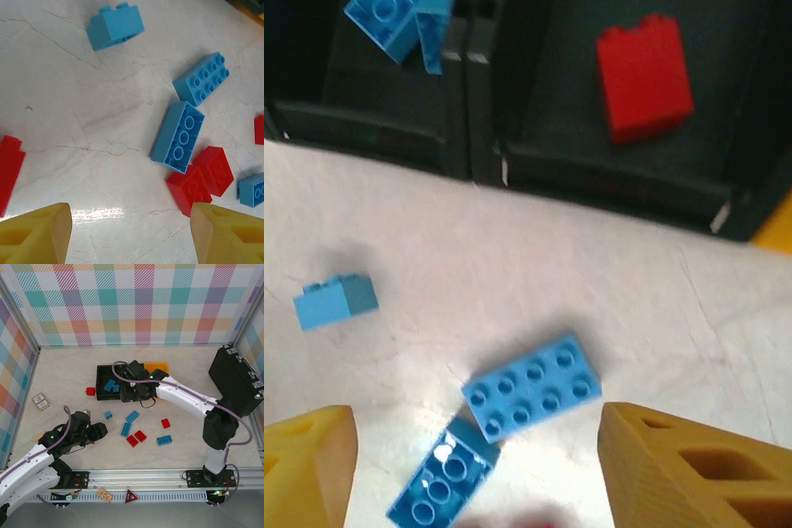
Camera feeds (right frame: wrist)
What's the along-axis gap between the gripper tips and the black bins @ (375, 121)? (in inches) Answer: 5.5 inches
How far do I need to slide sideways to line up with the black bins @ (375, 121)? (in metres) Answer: left by 0.045 metres
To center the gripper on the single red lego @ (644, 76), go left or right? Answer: right
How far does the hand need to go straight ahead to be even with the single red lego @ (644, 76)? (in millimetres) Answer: 126 millimetres
